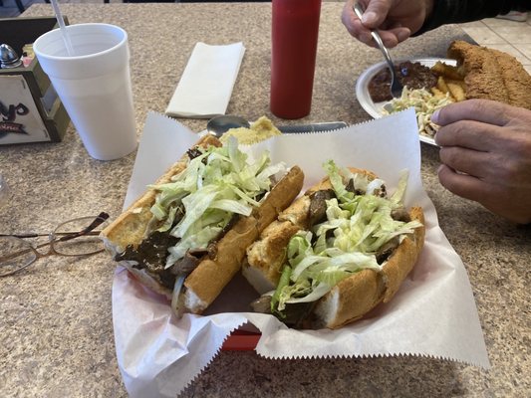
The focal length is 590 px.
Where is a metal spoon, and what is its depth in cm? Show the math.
Position in the image: (285, 129)
Endpoints: (206, 124), (345, 126)
Span in pixels = √((345 − 206)² + (126 − 124)²) = 139 px
Real span ≈ 16.2 cm
Depth = focal length × real span ÷ span in pixels = 590 × 16.2 ÷ 139 = 68.8 cm
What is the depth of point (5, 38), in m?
0.753
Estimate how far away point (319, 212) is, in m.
0.533
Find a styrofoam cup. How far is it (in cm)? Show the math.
Position in the image: (93, 86)
Endpoints: (71, 25), (120, 156)
Span in pixels = √((120 − 71)² + (156 − 25)²) = 140 px
Real span ≈ 14.6 cm
Depth = focal length × real span ÷ span in pixels = 590 × 14.6 ÷ 140 = 61.5 cm
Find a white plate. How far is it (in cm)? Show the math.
Position in the image: (380, 105)
Endpoints: (358, 99), (455, 64)
Span in pixels = √((455 − 358)² + (99 − 64)²) = 103 px
Real span ≈ 13.1 cm
Depth = focal length × real span ÷ span in pixels = 590 × 13.1 ÷ 103 = 75.0 cm
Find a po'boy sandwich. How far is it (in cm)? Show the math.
Position in the image: (200, 221)
Endpoints: (134, 275), (282, 163)
Span in pixels = √((282 − 134)² + (275 − 163)²) = 186 px
Real span ≈ 16.2 cm
Depth = focal length × real span ÷ span in pixels = 590 × 16.2 ÷ 186 = 51.4 cm
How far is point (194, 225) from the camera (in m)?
0.507
